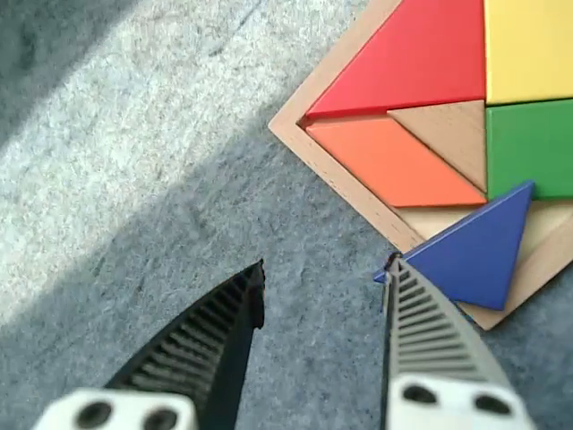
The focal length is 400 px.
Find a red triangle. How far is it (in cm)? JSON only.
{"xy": [412, 54], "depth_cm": 15.5}
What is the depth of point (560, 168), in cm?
14.1
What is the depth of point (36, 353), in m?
0.23
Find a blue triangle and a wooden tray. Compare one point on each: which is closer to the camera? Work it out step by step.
Blue triangle: at (474, 252), depth ≈ 14.5 cm
Wooden tray: at (288, 124), depth ≈ 17.0 cm
Comparison: 14.5 < 17.0
Closer: blue triangle
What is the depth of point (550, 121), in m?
0.14
